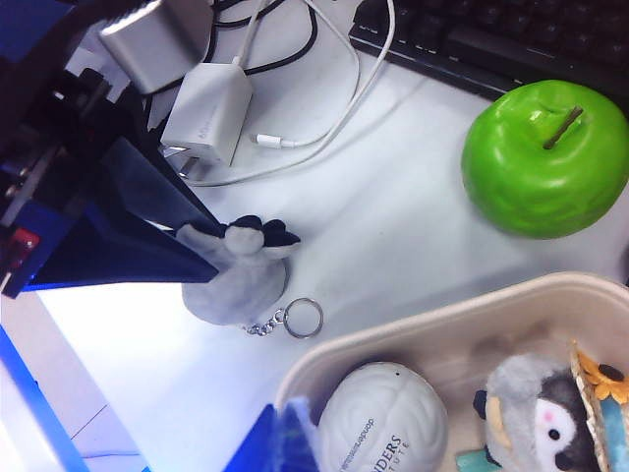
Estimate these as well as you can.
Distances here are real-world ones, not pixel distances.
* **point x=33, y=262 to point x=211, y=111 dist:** 186 mm.
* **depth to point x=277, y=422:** 86 mm.
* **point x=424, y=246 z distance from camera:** 278 mm.
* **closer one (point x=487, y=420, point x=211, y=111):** Point x=487, y=420.
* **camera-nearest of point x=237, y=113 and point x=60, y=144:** Point x=60, y=144.
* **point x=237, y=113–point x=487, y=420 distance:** 255 mm.
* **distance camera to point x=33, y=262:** 157 mm.
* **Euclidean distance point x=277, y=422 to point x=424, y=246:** 207 mm.
